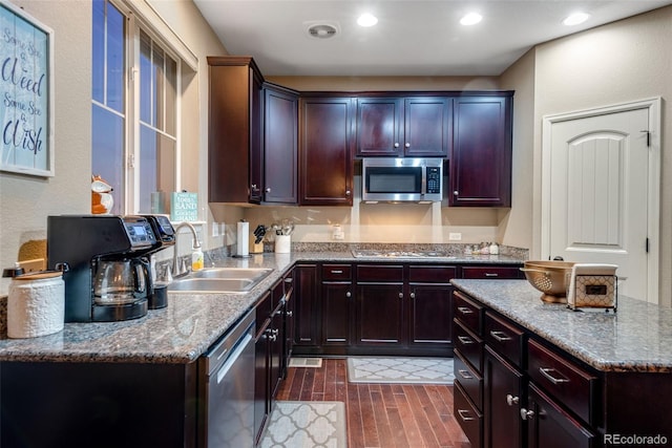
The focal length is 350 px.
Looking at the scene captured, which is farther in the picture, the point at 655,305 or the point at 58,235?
the point at 655,305

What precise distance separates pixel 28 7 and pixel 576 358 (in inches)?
80.7

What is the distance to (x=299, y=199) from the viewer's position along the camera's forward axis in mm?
3598

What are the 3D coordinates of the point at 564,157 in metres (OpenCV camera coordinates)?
(1.95, -0.57, 3.02)

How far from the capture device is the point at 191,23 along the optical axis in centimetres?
251

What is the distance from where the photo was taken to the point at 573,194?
2969 millimetres

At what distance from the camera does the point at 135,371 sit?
37.9 inches

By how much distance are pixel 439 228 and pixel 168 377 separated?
3.35 metres

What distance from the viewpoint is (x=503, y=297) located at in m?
1.67

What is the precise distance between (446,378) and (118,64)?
3.13 meters

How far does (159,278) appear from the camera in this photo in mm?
1996

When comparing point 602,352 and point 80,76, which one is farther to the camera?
point 80,76

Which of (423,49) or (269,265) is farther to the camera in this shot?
(423,49)

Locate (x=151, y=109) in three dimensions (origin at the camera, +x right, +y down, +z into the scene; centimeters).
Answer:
(-118, -73, 226)

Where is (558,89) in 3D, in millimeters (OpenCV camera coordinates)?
(1917, -1160, 3049)

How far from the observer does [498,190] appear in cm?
357

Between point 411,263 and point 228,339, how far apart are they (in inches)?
89.4

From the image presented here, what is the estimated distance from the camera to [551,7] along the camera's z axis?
2.58 m

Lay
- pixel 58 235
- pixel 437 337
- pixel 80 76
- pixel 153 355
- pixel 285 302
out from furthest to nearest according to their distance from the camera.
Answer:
pixel 437 337 → pixel 285 302 → pixel 80 76 → pixel 58 235 → pixel 153 355

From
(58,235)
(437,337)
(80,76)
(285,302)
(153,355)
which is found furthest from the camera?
(437,337)

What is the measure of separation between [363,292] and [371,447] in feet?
4.68

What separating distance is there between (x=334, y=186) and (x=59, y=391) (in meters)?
2.86

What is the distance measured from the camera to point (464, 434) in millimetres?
2088
